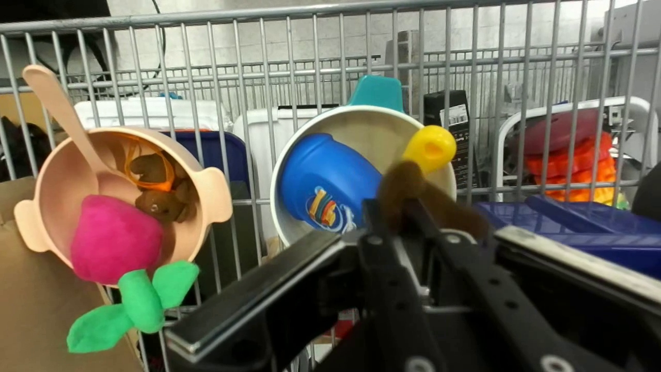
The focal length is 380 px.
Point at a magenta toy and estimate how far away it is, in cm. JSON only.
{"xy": [116, 241], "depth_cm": 26.3}
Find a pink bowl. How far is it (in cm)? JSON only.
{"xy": [217, 199], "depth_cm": 25.8}
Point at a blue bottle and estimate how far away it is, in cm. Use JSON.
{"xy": [325, 180], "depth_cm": 24.3}
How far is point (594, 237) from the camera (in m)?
0.19
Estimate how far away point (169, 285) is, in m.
0.26
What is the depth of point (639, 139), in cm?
74.9
